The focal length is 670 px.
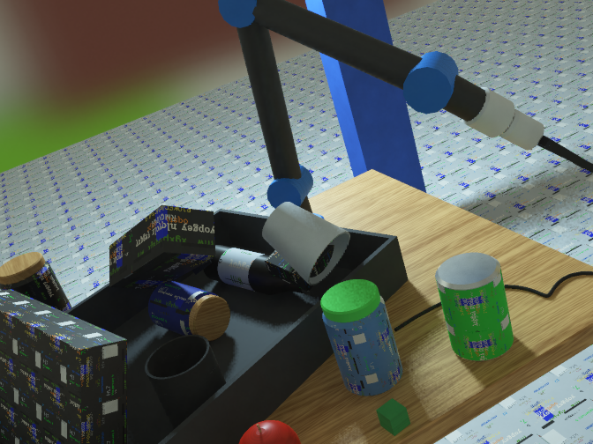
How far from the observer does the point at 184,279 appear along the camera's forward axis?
3.873 ft

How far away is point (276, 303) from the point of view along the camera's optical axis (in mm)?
1023

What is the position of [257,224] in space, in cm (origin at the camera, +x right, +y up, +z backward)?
(-6.8, -0.4, -115.9)

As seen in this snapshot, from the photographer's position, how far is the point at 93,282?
9.206ft

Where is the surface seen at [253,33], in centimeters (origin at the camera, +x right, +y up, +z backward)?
(-6.4, 28.1, -99.9)

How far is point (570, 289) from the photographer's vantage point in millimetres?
853

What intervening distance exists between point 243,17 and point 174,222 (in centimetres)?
31.9

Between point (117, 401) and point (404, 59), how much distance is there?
53.5 centimetres

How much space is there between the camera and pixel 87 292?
2734 mm

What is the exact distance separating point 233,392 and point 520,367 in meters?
0.326

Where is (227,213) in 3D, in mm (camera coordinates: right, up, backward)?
(-124, 15, -1207)

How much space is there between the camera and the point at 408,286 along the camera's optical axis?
3.166 feet

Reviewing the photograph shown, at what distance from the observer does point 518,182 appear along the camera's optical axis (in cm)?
250.4

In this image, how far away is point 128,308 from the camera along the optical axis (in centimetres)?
110.8

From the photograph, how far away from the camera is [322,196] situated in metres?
1.333

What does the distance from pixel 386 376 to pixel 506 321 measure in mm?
152
